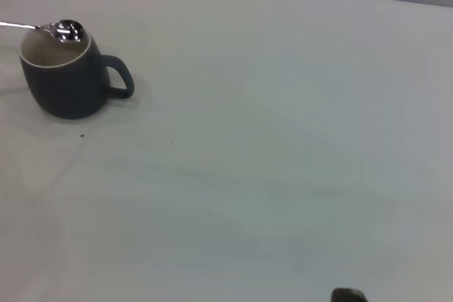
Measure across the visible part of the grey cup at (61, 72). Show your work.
True span ≈ 9.0 cm
Edge pixels: (29, 87), (101, 54)
Span in pixels = √((101 − 29)² + (87 − 54)²) = 79 px
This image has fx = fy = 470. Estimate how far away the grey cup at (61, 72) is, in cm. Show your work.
Distance from the camera = focal length × true span ÷ span in pixels = 470 × 9.0 ÷ 79 = 53.5 cm
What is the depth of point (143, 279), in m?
0.483
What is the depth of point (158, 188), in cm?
54.3
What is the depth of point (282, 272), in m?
0.489
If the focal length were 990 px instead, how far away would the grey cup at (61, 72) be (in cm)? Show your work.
Distance from the camera = focal length × true span ÷ span in pixels = 990 × 9.0 ÷ 79 = 112.8 cm
